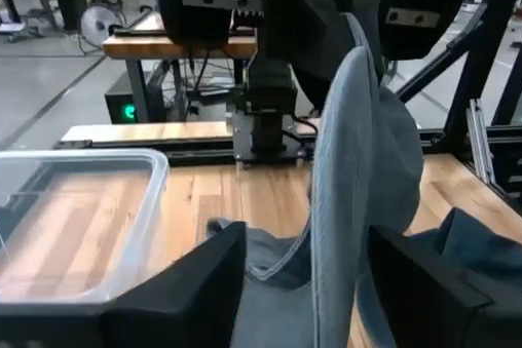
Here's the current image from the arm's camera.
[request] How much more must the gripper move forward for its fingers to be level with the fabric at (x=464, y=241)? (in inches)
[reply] 9.5 in or so.
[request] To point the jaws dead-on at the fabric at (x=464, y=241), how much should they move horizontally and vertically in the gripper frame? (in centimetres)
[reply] It's 19.9 cm right and 14.0 cm down in the gripper's frame.
